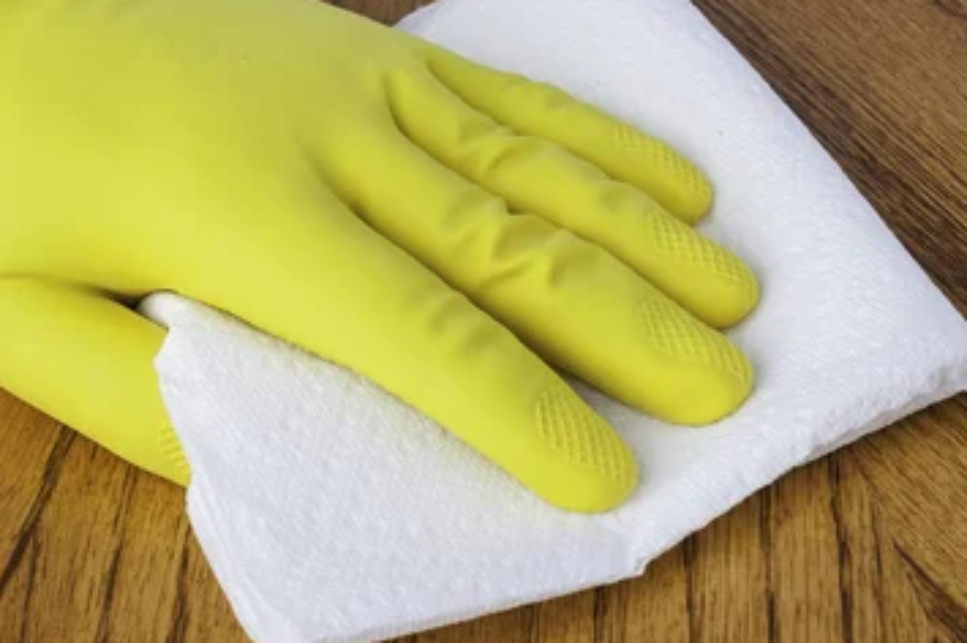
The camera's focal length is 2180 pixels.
- Planning a pinch grasp: is the white paper towel at [439, 508] narrower than the 10 cm finger gap?
- No.
